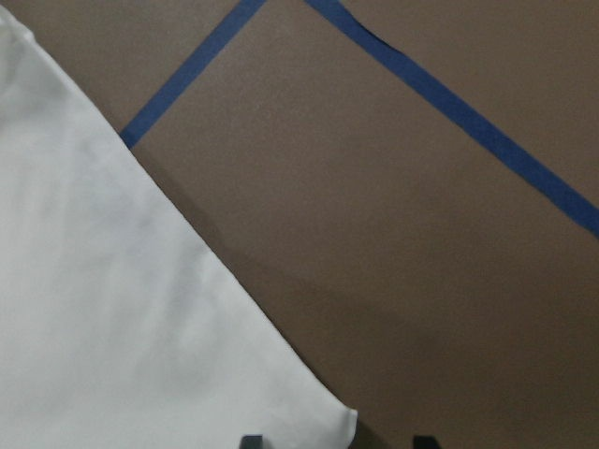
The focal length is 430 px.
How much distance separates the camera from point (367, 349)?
0.180m

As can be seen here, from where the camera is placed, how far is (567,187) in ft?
0.581

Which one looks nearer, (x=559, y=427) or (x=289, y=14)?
(x=559, y=427)

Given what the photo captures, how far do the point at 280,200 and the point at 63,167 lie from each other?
4.24 inches

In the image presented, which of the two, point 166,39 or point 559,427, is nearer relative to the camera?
point 559,427

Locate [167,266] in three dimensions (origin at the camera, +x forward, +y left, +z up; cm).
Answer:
(19.2, 5.9, -1.9)

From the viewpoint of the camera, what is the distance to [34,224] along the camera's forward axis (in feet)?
0.667

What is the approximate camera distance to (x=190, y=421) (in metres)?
0.181

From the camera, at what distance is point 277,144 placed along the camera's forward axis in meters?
0.197

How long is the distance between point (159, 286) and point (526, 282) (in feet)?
0.505

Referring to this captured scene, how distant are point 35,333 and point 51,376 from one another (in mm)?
21

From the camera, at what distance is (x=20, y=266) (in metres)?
0.200

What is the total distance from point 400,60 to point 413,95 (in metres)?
0.018

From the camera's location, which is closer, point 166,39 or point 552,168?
point 552,168

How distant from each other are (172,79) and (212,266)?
9.3cm

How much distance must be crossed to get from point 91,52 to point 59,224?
0.290ft

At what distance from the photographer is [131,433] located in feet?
0.600

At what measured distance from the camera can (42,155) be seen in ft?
0.695

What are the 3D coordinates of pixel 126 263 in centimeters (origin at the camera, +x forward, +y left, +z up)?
(19.4, 7.8, -1.8)

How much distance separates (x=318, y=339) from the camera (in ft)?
0.603

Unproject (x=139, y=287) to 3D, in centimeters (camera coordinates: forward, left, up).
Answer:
(19.1, 7.1, -2.8)
